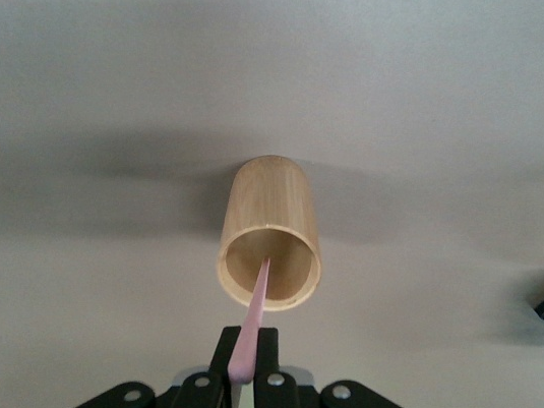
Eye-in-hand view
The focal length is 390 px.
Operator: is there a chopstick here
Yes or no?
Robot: Yes
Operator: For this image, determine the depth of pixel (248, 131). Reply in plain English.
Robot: It's 36.7 cm away.
